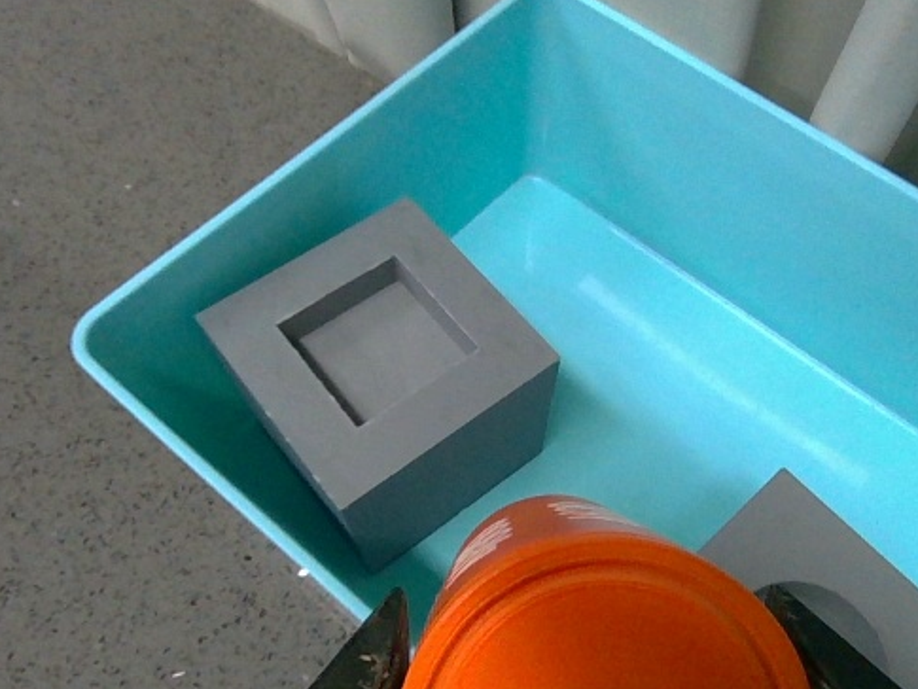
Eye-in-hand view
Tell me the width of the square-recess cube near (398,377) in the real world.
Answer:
That'd be about 9.0 centimetres.
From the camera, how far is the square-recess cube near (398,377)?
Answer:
Approximately 26.6 centimetres.
